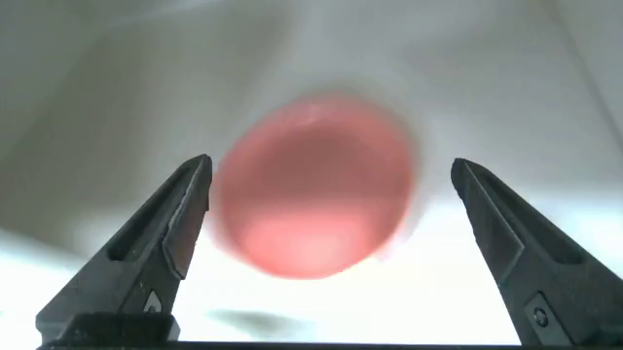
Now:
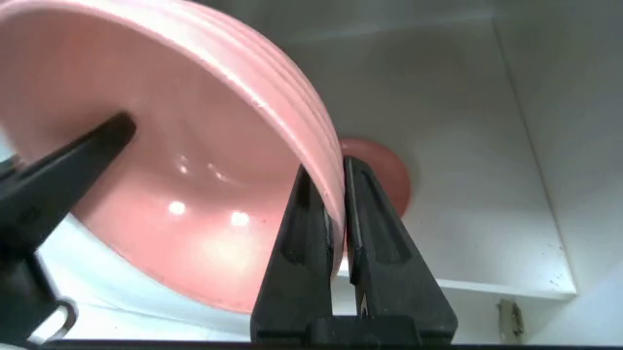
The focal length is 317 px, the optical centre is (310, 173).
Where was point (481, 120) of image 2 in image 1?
[509, 58]
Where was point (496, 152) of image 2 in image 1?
[536, 103]
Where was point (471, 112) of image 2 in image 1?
[493, 48]
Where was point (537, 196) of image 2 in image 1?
[609, 168]
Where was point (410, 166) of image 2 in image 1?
[412, 135]
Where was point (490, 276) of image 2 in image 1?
hidden
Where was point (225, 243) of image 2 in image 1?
out of view
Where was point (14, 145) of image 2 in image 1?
out of view
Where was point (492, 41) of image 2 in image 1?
out of view
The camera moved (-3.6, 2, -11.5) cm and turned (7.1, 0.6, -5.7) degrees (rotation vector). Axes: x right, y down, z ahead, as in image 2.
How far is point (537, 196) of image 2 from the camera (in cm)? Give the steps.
Match in image 1: (609, 168)
Lens distortion: small
Without the rotation = (609, 168) rotated by (-7.1, -0.6, 5.7) degrees = (603, 237)
Disparity in x = 603 - 537 = 66 px
Pixels from centre = 603 - 310 = 293 px
Depth = (focal length * move right - pixels from centre * move ahead) / disparity = (317 * (-3.6) - 293 * (-11.5)) / 66 = (-1141.2 - (-3369.5)) / 66 = 2228.3 / 66 = 33.8 cm
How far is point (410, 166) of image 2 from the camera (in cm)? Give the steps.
Match in image 1: (412, 135)
Lens distortion: small
Without the rotation = (412, 135) rotated by (-7.1, -0.6, 5.7) degrees = (409, 185)
Disparity in y = 185 - 166 = 19 px
Pixels from centre = 185 - 173 = 12 px
Depth = (focal length * move down - pixels from centre * move ahead) / disparity = (317 * 2 - 12 * (-11.5)) / 19 = (634 - (-138)) / 19 = 772 / 19 = 40.6 cm
